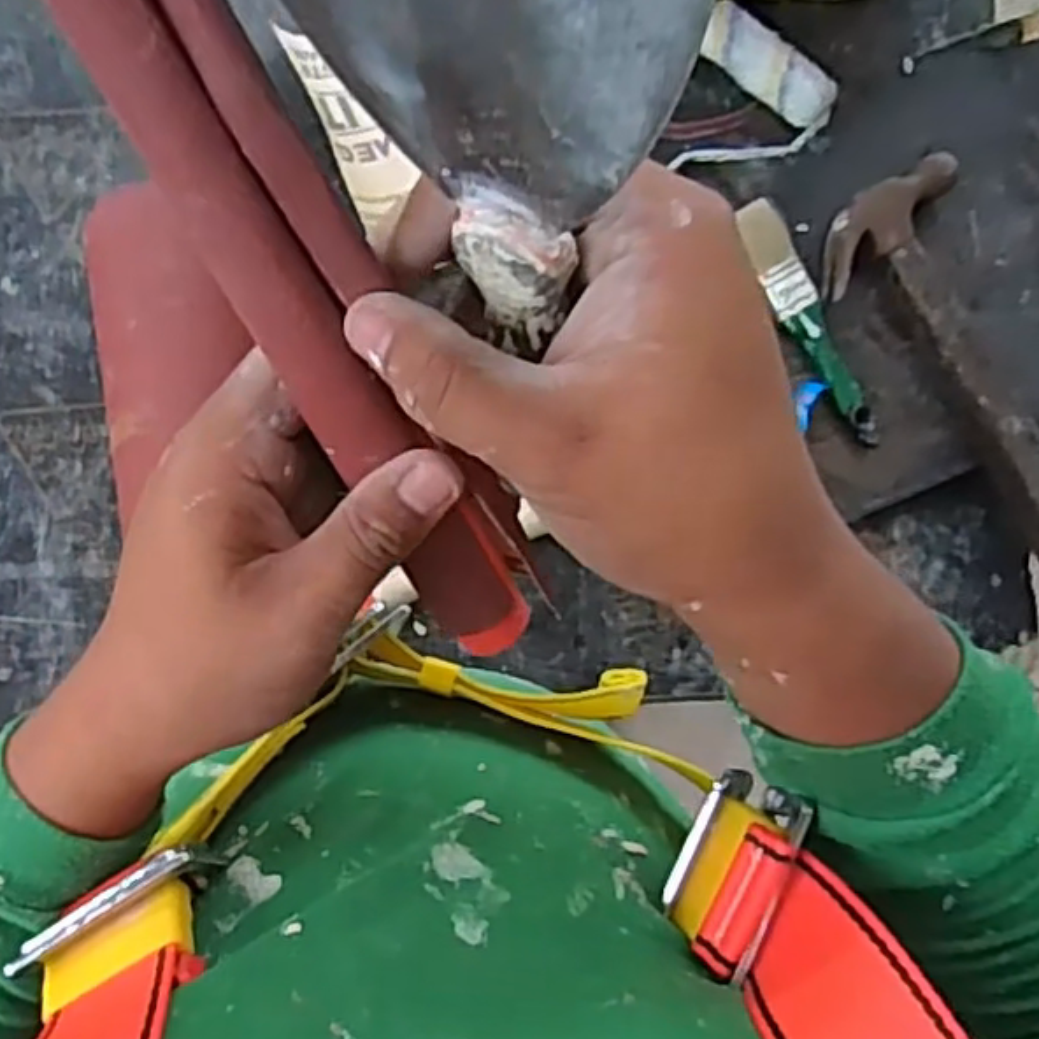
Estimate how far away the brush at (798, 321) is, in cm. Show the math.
Edge pixels: (752, 201), (860, 442)
Actual span across the line of sight ≈ 18.4 cm
Apparent span = √((860 - 752)² + (442 - 201)²) = 264 px
Focal length ≈ 1040 px
Depth = focal length × actual span / apparent span = 1040 × 18.4 / 264 = 72.5 cm
